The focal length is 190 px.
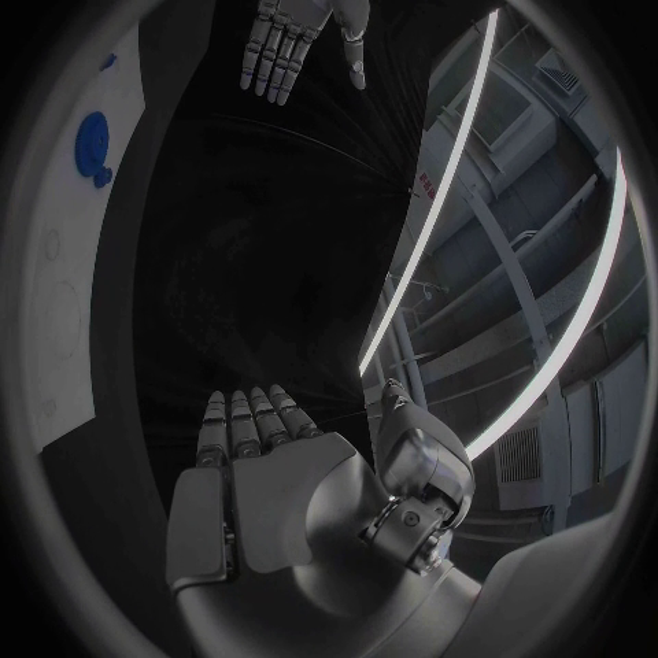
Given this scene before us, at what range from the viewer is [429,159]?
1.727 metres

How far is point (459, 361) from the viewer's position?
2.083 meters

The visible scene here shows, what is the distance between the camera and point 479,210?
121.7cm

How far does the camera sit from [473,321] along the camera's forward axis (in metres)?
1.969

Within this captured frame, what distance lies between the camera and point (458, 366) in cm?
211.2

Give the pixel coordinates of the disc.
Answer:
(93,141)

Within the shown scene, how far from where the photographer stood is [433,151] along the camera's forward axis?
1.642m

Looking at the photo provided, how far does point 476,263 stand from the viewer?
1769mm

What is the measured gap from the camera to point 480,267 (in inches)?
68.75
